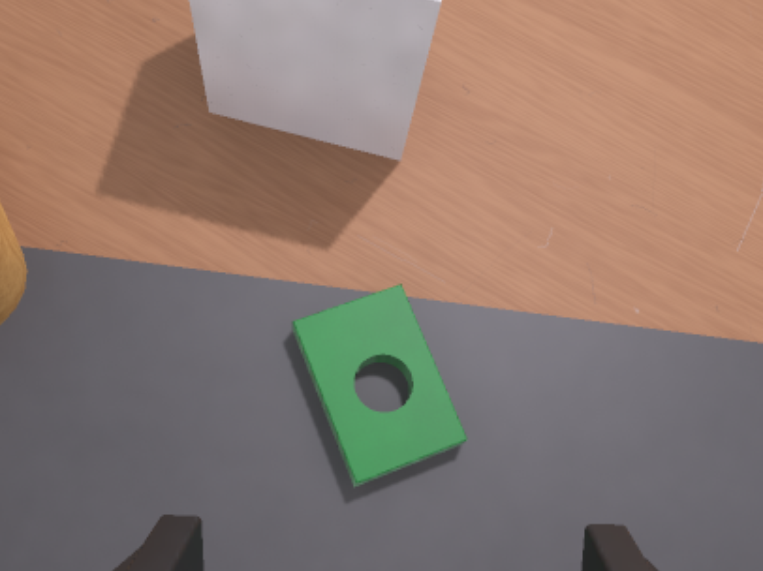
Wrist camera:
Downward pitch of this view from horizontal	69°
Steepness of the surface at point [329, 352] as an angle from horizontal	0°
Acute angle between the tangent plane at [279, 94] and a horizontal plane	90°
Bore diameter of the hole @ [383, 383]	2.1 centimeters
